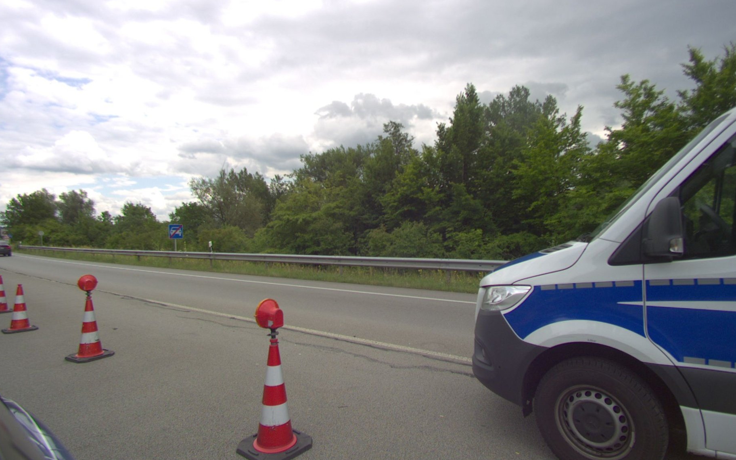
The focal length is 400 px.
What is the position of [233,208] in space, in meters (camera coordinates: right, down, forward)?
(-16.56, -2.62, 49.06)

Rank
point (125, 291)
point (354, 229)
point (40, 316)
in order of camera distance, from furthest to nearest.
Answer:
point (354, 229) → point (125, 291) → point (40, 316)

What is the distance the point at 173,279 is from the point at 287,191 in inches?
2567

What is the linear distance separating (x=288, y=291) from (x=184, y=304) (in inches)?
113

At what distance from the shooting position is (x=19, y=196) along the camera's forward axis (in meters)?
71.6

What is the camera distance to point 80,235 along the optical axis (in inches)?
2444

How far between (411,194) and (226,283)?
9007 mm

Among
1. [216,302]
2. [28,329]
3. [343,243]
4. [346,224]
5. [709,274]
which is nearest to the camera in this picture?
[709,274]

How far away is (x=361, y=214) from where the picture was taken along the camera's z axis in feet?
70.0

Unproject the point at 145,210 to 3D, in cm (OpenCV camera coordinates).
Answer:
(-3535, -302, 6331)

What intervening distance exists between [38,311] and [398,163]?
16263 millimetres

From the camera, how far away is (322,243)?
20548 mm

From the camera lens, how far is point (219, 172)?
170 feet

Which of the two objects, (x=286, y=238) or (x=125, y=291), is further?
(x=286, y=238)

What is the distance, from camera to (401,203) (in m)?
19.4

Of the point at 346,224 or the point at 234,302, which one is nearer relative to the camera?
the point at 234,302

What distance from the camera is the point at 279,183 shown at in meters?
79.2

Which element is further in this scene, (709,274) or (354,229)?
(354,229)

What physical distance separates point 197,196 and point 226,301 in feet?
150

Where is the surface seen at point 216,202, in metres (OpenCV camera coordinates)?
(-19.75, -3.48, 52.24)

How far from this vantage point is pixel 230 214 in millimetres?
50624

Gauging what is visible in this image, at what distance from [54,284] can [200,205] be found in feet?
128

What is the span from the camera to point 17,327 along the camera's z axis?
6.43 meters
